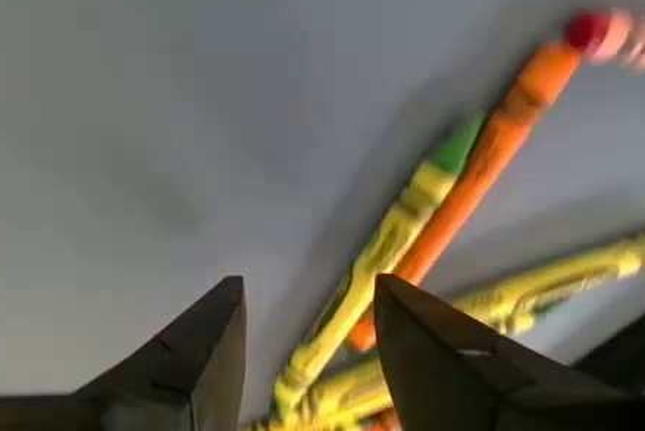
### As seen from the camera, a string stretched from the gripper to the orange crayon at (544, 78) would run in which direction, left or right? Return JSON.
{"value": "right"}

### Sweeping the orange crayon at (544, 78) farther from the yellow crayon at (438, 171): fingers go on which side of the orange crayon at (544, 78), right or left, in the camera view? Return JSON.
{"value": "left"}

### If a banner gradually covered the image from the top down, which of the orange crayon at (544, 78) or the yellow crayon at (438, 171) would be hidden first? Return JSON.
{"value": "the orange crayon"}

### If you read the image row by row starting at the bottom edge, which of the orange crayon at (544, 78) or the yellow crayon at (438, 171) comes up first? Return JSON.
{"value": "the yellow crayon"}

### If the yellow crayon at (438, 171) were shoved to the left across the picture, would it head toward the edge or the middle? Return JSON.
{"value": "the middle"}

